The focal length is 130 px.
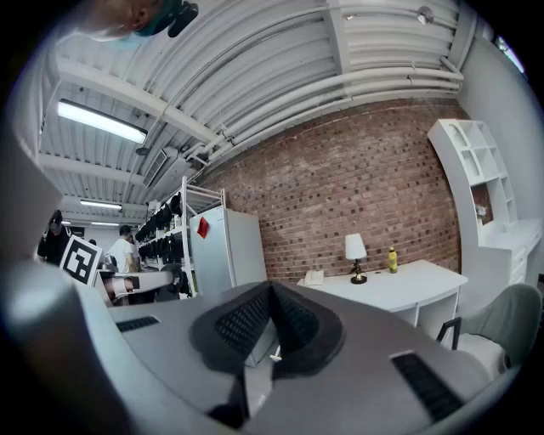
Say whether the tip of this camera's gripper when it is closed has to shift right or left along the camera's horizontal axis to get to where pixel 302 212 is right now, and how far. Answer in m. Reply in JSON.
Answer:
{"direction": "right", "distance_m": 0.305}

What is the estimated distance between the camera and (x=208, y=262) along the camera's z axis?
1000mm

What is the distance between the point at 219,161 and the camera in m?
1.958

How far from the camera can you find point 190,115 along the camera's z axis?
1.289 metres

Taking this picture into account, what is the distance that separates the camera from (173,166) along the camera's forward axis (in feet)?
5.758

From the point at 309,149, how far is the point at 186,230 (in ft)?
5.240

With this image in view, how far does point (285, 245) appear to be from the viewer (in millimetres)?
1364

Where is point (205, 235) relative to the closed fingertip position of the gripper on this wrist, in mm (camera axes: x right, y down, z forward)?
(-586, 98, 921)

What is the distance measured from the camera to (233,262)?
954 millimetres

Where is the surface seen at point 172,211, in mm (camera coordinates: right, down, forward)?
(-1005, -72, 1086)

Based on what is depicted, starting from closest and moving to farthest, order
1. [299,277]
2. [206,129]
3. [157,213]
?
[299,277]
[157,213]
[206,129]

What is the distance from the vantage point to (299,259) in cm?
128.3

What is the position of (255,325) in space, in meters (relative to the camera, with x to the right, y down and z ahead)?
(-0.014, 0.082, 0.080)

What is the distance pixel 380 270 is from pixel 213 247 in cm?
147.9

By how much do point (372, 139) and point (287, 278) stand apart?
69.80 inches

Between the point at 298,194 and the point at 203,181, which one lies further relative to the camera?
the point at 203,181

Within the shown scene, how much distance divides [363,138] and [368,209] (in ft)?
2.560

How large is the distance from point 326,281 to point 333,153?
129.3 centimetres

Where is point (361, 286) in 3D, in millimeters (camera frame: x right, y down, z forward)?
(641, 499, 760)

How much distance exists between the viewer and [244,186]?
168.0 cm

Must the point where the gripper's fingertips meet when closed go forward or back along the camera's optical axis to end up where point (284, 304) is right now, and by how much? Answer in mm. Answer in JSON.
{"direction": "back", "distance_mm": 20}

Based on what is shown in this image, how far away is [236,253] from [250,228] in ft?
1.078

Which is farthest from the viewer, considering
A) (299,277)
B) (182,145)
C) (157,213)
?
(182,145)

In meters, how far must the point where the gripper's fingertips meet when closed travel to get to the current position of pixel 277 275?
1.398

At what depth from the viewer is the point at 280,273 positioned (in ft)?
4.447

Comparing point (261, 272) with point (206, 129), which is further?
point (206, 129)
